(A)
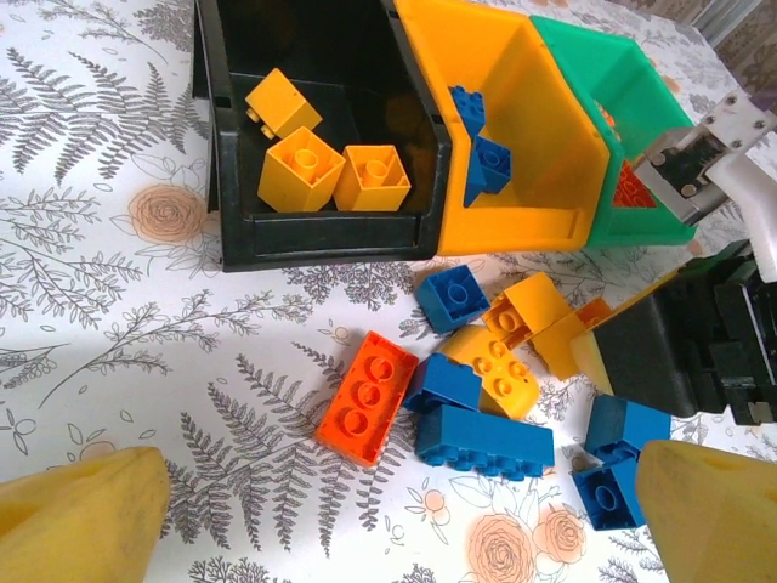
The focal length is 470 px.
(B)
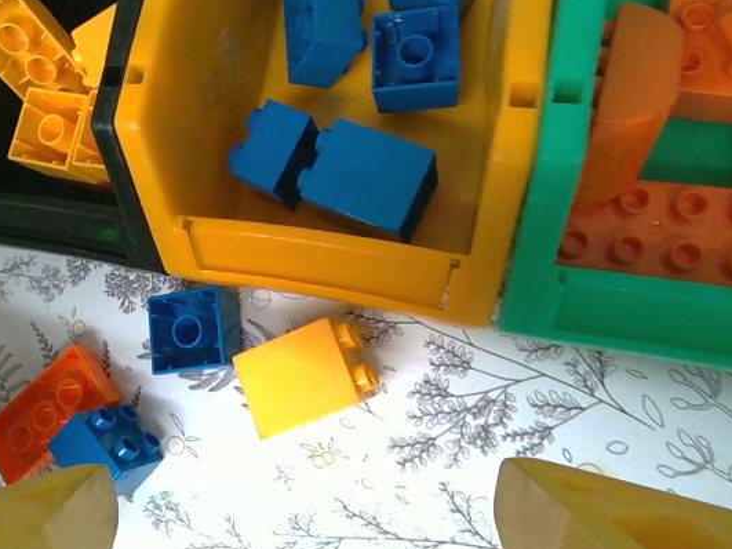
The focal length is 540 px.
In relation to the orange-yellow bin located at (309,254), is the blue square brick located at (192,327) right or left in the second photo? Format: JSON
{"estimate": "left"}
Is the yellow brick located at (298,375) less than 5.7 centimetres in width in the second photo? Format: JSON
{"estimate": true}
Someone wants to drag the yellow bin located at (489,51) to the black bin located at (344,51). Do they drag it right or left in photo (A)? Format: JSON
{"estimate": "left"}
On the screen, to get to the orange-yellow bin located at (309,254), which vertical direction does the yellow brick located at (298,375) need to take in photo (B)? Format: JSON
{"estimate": "up"}
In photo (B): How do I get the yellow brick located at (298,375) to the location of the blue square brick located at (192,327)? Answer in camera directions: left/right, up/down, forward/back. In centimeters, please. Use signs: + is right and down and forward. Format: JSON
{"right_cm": -4, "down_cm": -1, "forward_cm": 3}
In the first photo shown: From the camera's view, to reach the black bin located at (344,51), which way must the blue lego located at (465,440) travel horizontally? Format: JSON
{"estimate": "left"}
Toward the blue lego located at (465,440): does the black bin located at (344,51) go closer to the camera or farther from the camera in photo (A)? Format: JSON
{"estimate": "closer"}
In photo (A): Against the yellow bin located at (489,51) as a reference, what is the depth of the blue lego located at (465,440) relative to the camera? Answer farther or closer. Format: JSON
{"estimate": "closer"}
